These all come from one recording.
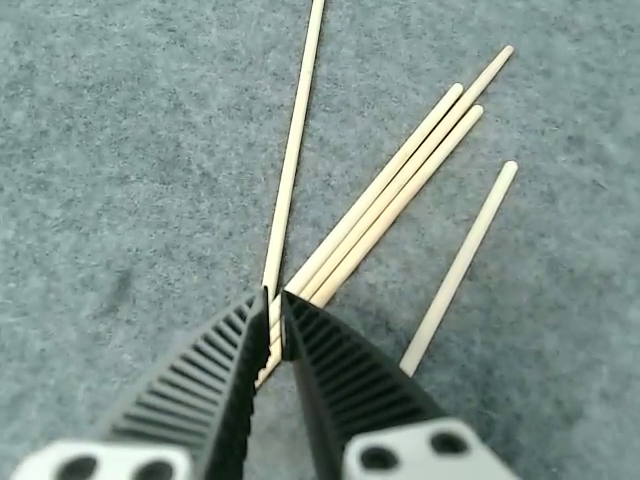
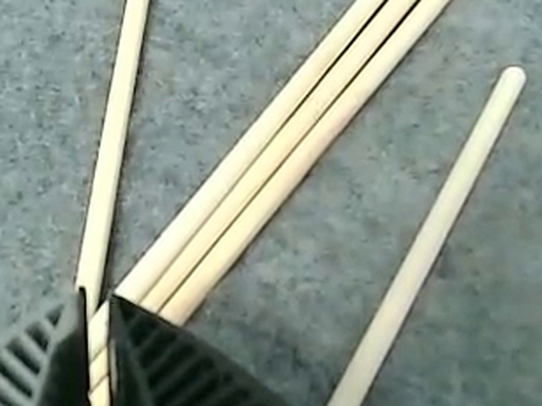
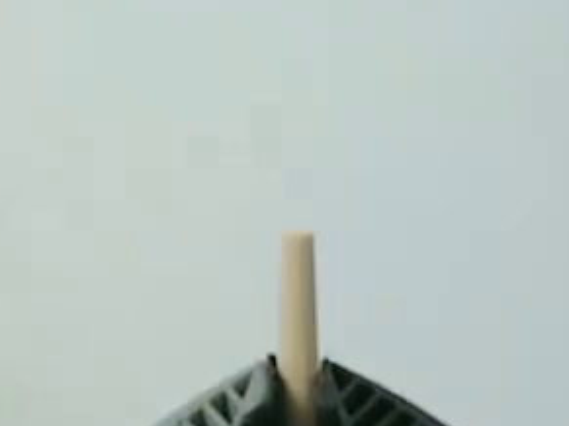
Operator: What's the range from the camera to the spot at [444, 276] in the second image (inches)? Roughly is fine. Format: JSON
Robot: {"result_in": 7}
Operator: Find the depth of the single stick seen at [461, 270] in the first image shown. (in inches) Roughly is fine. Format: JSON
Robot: {"result_in": 7}
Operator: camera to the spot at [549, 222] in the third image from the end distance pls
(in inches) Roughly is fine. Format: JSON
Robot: {"result_in": 8}
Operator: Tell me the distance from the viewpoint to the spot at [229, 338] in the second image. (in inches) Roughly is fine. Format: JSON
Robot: {"result_in": 7}
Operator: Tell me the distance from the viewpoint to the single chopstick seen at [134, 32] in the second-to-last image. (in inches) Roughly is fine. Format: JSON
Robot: {"result_in": 8}
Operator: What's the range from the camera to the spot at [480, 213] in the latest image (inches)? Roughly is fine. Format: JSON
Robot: {"result_in": 17}
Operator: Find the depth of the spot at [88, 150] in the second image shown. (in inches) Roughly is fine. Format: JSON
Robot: {"result_in": 7}
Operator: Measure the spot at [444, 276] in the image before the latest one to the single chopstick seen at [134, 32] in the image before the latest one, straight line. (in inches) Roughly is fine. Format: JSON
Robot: {"result_in": 4}
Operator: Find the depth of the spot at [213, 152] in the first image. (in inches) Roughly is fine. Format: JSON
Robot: {"result_in": 8}
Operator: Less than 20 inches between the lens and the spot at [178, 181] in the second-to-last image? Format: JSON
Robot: {"result": true}
